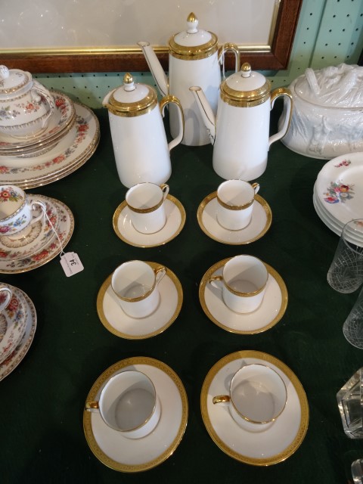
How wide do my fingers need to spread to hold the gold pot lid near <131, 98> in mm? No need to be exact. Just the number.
69

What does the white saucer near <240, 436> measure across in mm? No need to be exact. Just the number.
127

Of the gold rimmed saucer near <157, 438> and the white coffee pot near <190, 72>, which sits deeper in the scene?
white coffee pot

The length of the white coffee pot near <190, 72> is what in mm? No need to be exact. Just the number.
194

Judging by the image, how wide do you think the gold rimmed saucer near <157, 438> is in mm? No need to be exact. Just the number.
126

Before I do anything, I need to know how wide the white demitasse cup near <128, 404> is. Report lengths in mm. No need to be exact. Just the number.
68

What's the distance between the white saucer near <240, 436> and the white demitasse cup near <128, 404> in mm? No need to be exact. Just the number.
126

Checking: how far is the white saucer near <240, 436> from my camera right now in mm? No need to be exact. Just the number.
522

